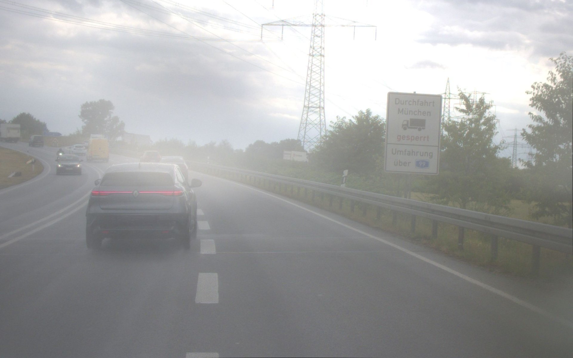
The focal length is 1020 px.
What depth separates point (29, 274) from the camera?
1418 centimetres

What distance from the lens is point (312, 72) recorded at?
29.4 metres

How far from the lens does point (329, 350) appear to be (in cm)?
836

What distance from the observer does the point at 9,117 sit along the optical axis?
42.5 meters

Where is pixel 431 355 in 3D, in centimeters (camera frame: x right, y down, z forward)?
(119, 145, 826)

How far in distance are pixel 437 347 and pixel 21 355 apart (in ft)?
11.1

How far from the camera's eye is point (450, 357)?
807cm

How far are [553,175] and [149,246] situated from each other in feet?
51.6

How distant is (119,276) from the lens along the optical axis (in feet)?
45.3

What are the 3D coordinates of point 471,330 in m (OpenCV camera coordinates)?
(1.72, 1.42, 9.42)

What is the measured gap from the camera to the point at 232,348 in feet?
27.4

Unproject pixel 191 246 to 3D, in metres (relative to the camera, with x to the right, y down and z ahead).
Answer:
(-1.47, 1.12, 16.14)

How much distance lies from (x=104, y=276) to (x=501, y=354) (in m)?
6.73

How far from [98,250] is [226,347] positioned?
7.95 metres

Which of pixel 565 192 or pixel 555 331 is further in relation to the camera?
pixel 565 192

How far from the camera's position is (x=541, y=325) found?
9.83m

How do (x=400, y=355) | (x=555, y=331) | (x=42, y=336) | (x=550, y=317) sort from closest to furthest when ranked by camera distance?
(x=400, y=355) → (x=42, y=336) → (x=555, y=331) → (x=550, y=317)

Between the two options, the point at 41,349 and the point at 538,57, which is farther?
the point at 538,57

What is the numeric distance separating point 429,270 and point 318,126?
49.5ft

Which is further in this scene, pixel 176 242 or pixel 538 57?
pixel 538 57

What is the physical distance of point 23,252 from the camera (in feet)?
52.0

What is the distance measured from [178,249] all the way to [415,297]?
5.35 meters

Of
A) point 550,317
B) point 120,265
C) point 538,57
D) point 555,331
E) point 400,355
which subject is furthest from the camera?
point 538,57
